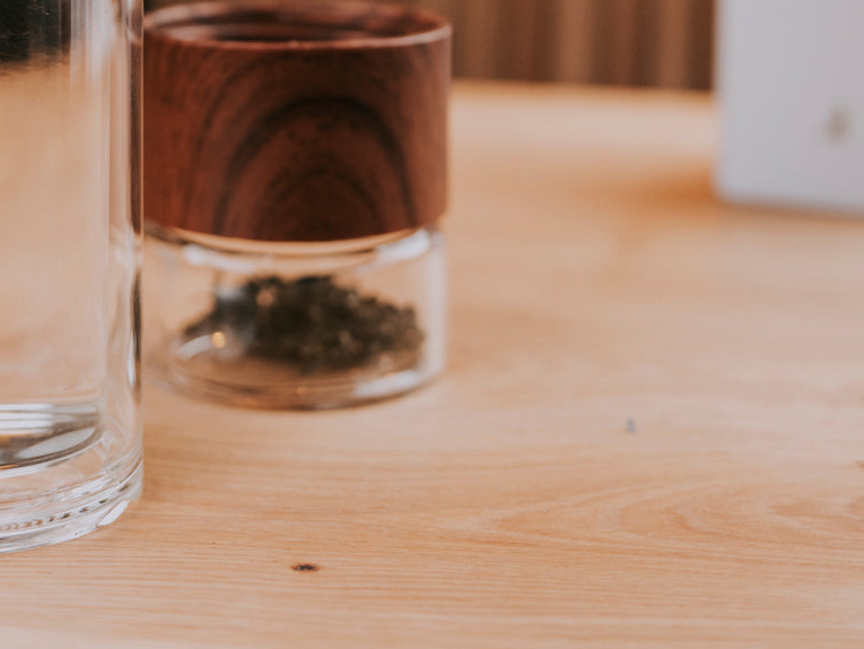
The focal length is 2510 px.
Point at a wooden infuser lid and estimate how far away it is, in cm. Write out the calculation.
Pixel: (296, 119)
Endpoints: (145, 122), (445, 117)
Size in pixels = √((445 - 145)² + (122 - 117)²) = 300 px
True size ≈ 6.6 cm
Distance = focal length · true size / size in pixels = 2510 · 6.6 / 300 = 55.2 cm
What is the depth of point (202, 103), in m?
0.554
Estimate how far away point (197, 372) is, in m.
0.563
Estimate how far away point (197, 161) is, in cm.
55.6
